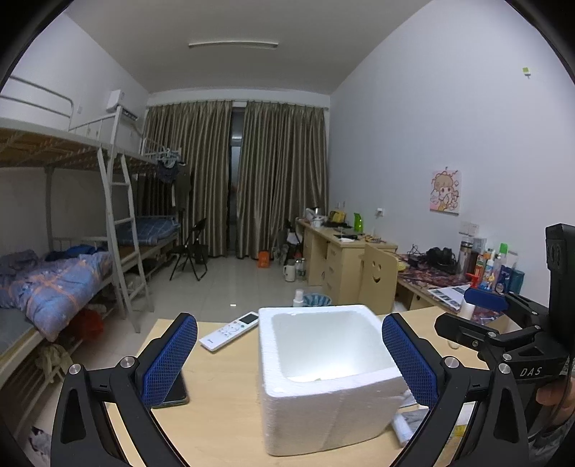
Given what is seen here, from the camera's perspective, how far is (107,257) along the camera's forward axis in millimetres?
1196

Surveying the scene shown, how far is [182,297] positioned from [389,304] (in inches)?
79.20

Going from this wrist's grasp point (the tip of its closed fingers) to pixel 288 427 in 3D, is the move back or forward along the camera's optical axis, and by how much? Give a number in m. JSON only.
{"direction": "forward", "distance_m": 0.052}

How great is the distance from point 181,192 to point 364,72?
3197 mm

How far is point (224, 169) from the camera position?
3.378 metres

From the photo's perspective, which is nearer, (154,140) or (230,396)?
(230,396)

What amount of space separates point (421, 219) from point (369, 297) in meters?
0.840

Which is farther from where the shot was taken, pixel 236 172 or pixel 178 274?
pixel 236 172

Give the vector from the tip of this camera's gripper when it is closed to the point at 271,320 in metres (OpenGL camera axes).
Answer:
(-0.024, -0.064, -0.170)

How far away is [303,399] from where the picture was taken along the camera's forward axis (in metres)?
0.172

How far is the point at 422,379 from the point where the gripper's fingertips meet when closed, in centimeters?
8.6

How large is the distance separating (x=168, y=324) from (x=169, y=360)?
53.0cm

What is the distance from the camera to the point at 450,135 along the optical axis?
109.9 cm

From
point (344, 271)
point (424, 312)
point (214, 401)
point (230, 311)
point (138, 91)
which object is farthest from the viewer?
point (138, 91)

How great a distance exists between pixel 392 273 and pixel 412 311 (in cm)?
36.8

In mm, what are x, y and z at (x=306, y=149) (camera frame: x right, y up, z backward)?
(297, 1725, -3526)

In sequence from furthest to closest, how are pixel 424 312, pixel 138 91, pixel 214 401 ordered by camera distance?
pixel 138 91, pixel 424 312, pixel 214 401

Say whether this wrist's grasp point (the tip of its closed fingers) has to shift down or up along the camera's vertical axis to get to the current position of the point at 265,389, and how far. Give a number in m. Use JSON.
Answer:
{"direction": "down", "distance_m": 0.093}

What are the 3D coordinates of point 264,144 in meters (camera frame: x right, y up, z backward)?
(-0.410, 1.741, -3.366)

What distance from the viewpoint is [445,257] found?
1126 millimetres

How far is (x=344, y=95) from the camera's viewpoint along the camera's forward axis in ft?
9.176

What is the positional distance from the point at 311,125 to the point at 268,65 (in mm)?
1330

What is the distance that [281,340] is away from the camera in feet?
1.068

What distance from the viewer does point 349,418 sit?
19.5cm

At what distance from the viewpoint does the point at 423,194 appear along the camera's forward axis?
1.491 m

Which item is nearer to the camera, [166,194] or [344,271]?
[344,271]

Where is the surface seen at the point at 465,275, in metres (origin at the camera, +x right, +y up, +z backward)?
(1.018, -0.148, -0.977)
